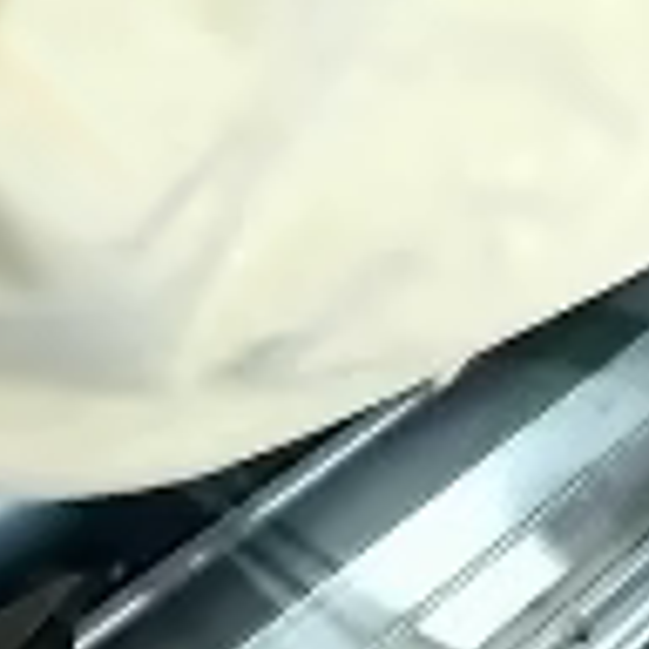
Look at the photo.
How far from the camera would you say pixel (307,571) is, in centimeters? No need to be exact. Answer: 44 cm
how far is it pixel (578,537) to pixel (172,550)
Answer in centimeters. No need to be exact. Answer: 17 cm
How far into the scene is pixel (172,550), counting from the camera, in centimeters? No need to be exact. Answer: 42 cm
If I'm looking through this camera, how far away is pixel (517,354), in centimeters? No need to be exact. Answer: 47 cm
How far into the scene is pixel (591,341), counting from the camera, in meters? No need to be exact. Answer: 0.49 m
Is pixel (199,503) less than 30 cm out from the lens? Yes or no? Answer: no
